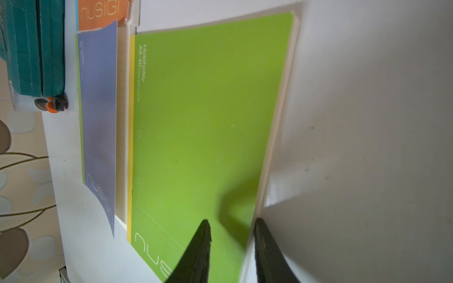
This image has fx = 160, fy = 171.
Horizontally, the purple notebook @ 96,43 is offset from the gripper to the left.
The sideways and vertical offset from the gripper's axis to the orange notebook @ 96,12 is fourteen centimetres left and thirteen centimetres up.
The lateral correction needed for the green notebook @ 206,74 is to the left.
